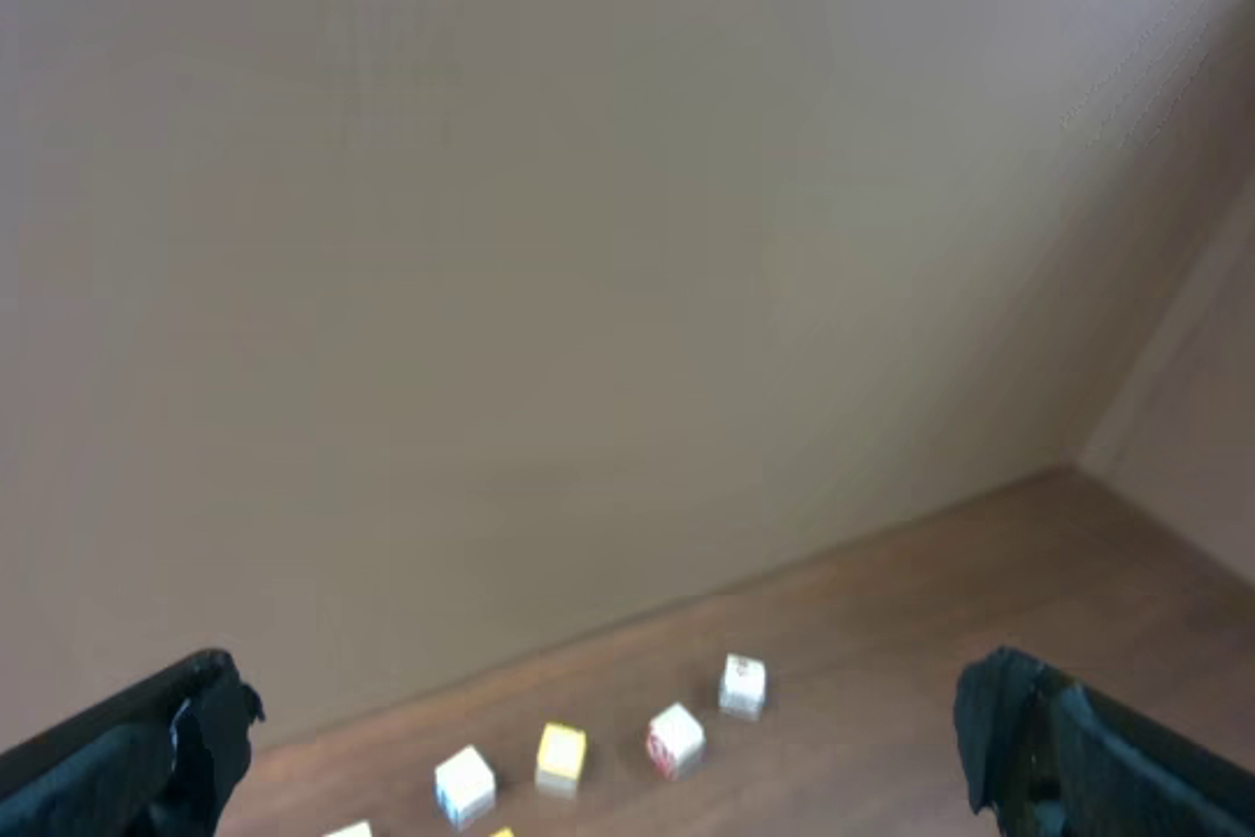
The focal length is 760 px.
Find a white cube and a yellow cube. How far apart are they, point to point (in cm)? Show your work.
White cube: pixel (677, 740), depth ≈ 54.7 cm
Yellow cube: pixel (563, 742), depth ≈ 53.7 cm
Gap in the image plane ≈ 8.2 cm
Depth gap = 54.7 - 53.7 = 1.0 cm
Total distance = √(gap in the image plane² + depth gap²) = √(8.2² + 1.0²) = 8.3 cm
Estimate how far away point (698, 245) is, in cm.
46.1
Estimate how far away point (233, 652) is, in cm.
46.5
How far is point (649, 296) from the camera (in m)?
0.465
